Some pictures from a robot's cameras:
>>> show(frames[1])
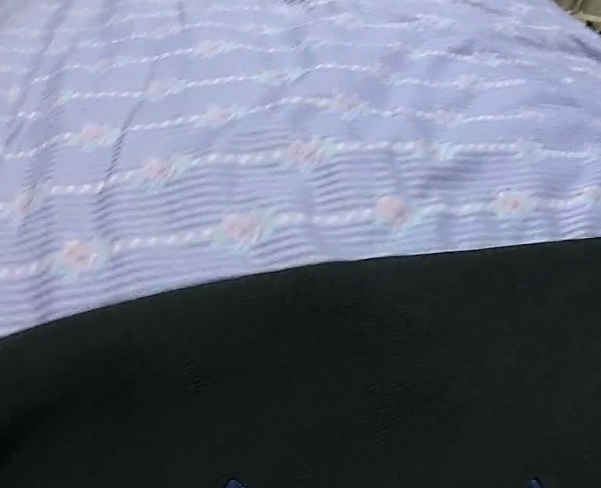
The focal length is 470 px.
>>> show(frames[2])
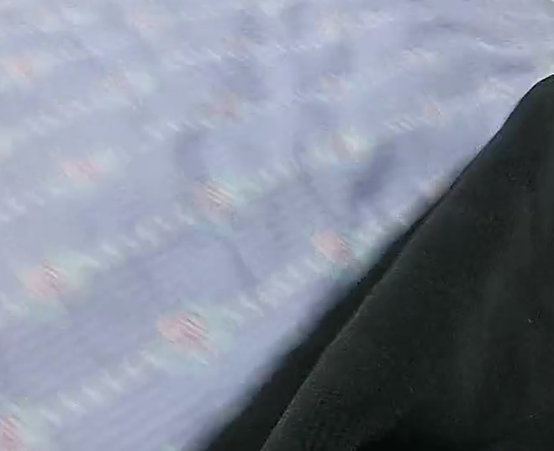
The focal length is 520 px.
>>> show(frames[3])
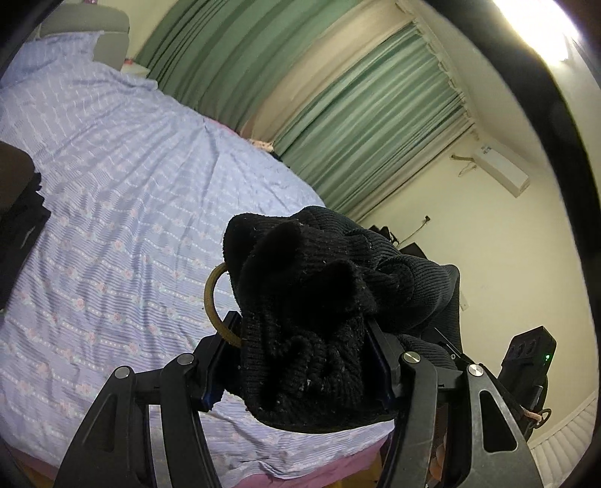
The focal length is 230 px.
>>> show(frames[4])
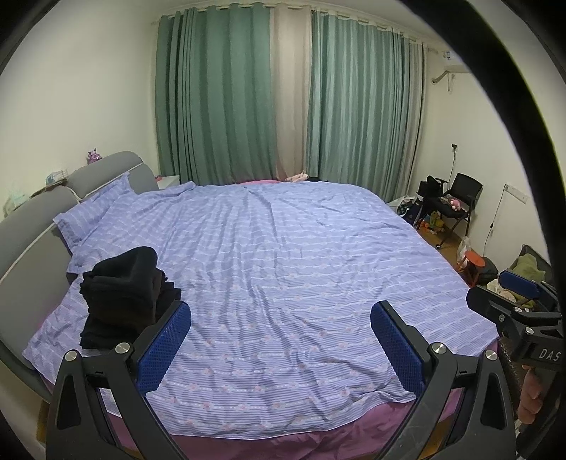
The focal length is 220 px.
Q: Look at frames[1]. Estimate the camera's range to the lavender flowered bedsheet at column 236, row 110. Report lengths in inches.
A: 12.3 inches or so.
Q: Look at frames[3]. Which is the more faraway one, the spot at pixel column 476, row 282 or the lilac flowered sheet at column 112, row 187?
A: The farther one is the spot at pixel column 476, row 282.
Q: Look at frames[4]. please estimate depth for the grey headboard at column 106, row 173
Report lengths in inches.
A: I'd estimate 40.4 inches.
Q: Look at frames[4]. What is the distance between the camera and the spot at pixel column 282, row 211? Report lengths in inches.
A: Depth: 48.3 inches.
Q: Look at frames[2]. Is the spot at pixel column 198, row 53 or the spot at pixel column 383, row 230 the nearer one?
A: That would be the spot at pixel column 383, row 230.
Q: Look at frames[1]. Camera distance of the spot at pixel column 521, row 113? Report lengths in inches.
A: Depth: 14.4 inches.
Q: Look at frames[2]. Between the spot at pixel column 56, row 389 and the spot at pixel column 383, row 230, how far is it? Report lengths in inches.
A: It comes to 6.9 inches.
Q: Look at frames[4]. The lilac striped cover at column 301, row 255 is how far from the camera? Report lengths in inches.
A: I'd say 34.8 inches.
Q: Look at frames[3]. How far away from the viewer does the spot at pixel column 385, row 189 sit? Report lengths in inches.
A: Roughly 105.2 inches from the viewpoint.
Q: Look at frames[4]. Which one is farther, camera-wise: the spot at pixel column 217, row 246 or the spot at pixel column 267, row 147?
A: The spot at pixel column 267, row 147 is further away.
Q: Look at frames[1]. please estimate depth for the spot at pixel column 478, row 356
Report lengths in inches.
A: The camera is 6.8 inches from the spot at pixel column 478, row 356.
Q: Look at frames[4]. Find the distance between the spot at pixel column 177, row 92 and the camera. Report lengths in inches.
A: 67.7 inches.
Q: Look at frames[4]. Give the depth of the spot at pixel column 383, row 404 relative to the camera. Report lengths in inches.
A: The depth is 15.3 inches.
